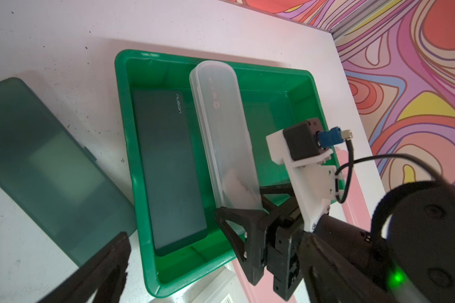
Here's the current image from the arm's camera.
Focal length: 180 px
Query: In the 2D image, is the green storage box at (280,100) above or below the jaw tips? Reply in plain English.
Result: In the 2D image, the green storage box at (280,100) is above the jaw tips.
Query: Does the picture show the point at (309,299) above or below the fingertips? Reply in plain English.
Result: The point at (309,299) appears below the fingertips in the picture.
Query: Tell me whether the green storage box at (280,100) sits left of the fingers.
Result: No.
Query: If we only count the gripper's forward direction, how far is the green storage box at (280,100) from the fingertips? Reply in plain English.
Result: It's 13.2 inches.
